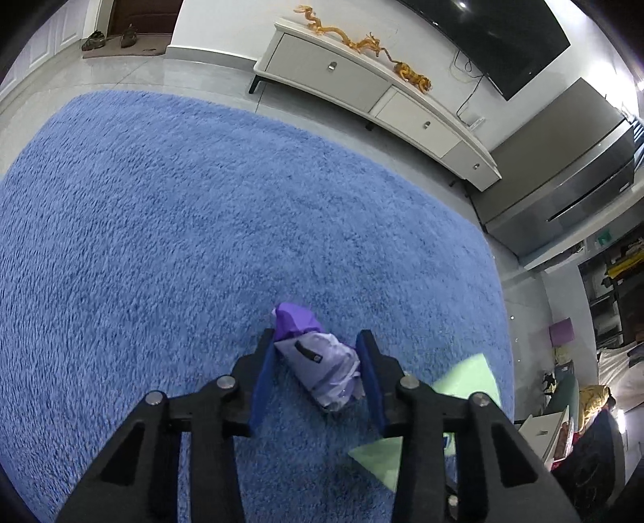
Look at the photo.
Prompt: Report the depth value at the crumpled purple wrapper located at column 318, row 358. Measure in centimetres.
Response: 10.8 centimeters.

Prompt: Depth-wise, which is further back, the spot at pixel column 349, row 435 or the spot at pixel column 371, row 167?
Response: The spot at pixel column 371, row 167.

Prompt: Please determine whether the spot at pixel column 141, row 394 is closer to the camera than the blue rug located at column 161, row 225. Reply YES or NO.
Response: YES.

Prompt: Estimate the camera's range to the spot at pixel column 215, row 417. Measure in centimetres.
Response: 6.0 centimeters.

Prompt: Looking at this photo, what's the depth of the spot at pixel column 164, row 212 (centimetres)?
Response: 12.6 centimeters.

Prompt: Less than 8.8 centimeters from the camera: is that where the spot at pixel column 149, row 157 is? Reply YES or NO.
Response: NO.

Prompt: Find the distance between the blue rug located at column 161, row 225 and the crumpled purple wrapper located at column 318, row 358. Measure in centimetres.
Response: 11.5 centimeters.

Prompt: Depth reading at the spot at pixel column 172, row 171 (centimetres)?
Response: 13.7 centimeters.

